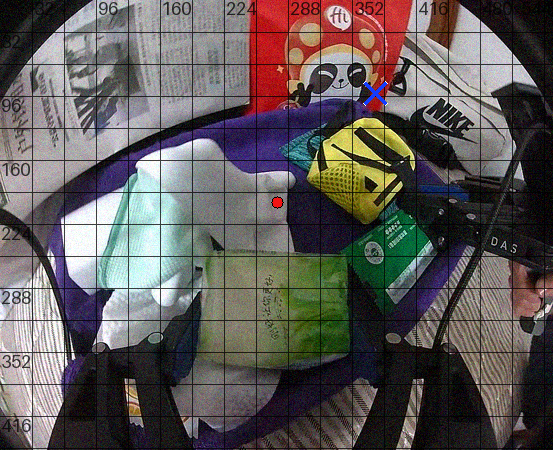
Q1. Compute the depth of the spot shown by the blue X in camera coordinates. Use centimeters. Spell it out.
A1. Twenty-three centimetres.

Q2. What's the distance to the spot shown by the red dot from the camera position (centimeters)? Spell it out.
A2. Thirteen centimetres.

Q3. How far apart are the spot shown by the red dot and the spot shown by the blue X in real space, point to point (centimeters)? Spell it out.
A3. Twenty-six centimetres.

